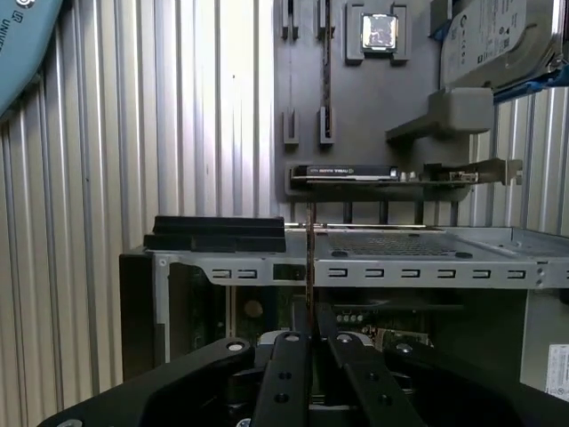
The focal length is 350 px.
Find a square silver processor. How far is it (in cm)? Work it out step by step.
Position in the image: (378, 26)
Opposite edges: (362, 32), (396, 32)
Span in pixels = 396 - 362 = 34 px
Physical span ≈ 3.4 cm
Depth = focal length * physical span / span in pixels = 350 * 3.4 / 34 = 35.0 cm
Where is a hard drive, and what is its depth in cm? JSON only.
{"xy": [502, 44], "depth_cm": 26.3}
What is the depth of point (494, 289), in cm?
26.5
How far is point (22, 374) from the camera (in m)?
0.387
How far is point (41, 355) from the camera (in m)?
0.385
